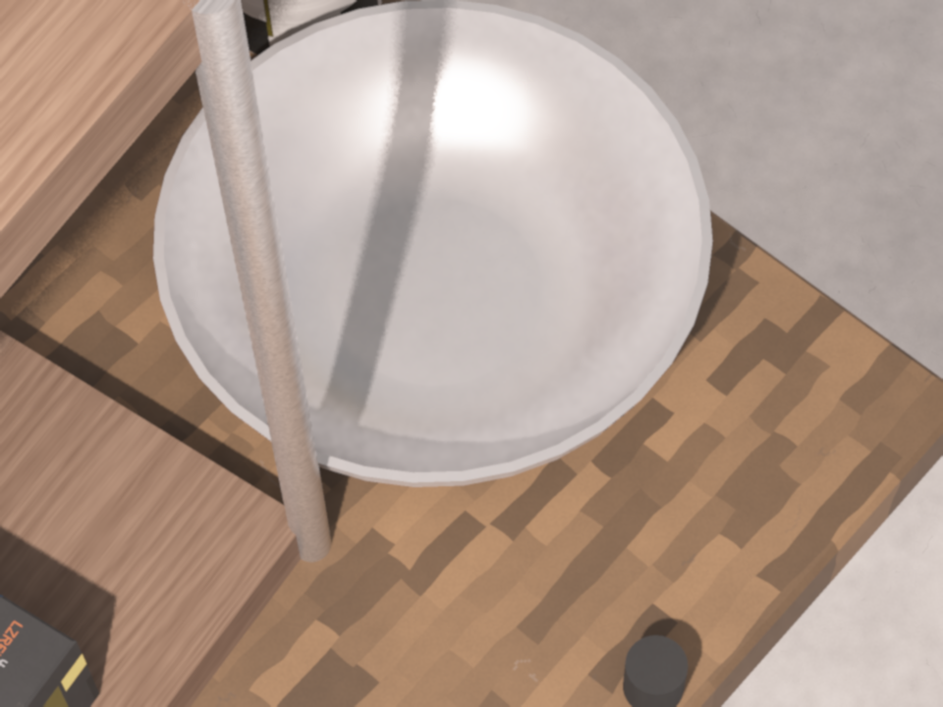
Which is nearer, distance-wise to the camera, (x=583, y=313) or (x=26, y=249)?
(x=26, y=249)

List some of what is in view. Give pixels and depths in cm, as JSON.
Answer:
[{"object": "cap", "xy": [654, 673], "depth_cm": 66.8}]

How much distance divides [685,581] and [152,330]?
0.178m

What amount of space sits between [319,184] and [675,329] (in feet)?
0.415

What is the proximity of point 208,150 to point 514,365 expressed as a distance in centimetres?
11.2

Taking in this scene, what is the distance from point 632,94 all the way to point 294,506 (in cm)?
16.6

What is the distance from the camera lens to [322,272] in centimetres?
74.3

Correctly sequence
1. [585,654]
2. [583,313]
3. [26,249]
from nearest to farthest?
[26,249]
[585,654]
[583,313]

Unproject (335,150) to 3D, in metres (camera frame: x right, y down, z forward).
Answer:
(-0.042, -0.063, 0.755)

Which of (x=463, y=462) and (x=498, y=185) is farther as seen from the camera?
(x=498, y=185)

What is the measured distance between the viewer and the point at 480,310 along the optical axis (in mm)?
736

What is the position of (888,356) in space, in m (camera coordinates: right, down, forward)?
(0.125, 0.001, 0.731)

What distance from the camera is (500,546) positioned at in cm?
70.5

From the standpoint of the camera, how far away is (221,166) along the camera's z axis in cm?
51.6

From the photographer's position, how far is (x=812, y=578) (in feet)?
2.299

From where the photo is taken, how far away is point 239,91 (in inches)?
19.31

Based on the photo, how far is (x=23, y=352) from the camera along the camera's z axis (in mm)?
717

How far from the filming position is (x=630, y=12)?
1.768 meters
